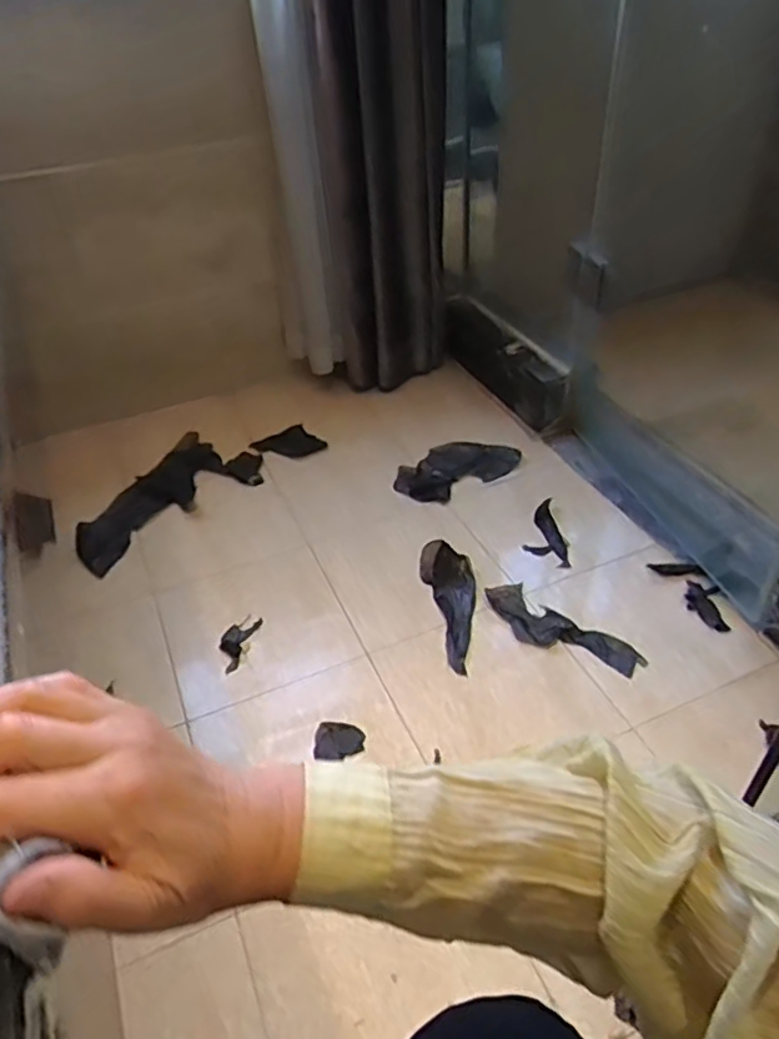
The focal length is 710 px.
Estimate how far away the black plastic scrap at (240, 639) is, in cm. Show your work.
Opposite edges: (258, 618), (226, 674)
Real span ≈ 10.4 cm
Span in the image = sqrt((258 - 226)^2 + (674 - 618)^2) = 64 px
Distance = focal length * real span / span in the image = 710 * 10.4 / 64 = 115.4 cm
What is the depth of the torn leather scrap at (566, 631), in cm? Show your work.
Opposite edges: (485, 592), (634, 674)
Real span ≈ 27.3 cm
Span in the image = sqrt((634 - 485)^2 + (674 - 592)^2) = 170 px
Distance = focal length * real span / span in the image = 710 * 27.3 / 170 = 114.0 cm
